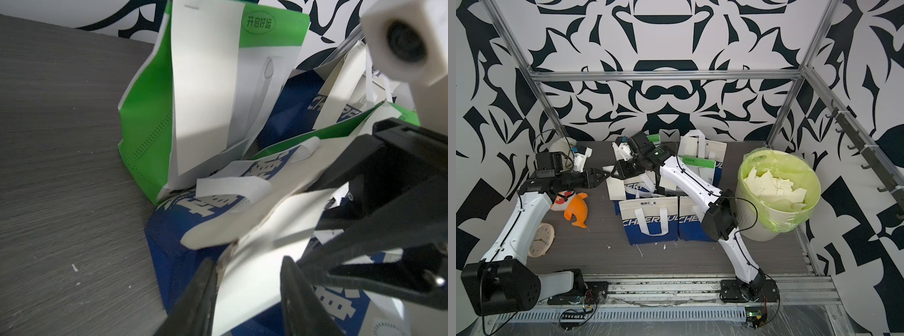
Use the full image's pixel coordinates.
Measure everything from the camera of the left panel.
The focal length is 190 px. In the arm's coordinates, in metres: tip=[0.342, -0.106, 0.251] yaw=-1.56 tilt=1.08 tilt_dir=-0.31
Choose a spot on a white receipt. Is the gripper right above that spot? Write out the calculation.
White receipt: pixel (285, 218)
Going straight down, the gripper lands at: (164, 274)
Offset right in the image ~ 0.028 m
Offset up in the image ~ 0.027 m
Image right, in the arm's axes = (cos(yaw), sin(yaw)) = (cos(-1.56), sin(-1.56)) = (0.011, -1.000)
Image up, in the arm's axes = (-sin(yaw), cos(yaw)) = (1.000, 0.011)
Move = offset right * image right + offset up * image up = 0.028 * (0.011, -1.000) + 0.027 * (1.000, 0.011) = (0.027, -0.028) m
New position = tip + move = (0.342, -0.106) + (0.027, -0.028) = (0.369, -0.134) m
Distance to move = sqrt(0.027**2 + (-0.028)**2) = 0.039 m
Lined up (within 0.02 m)? 0.039 >= 0.02, so no
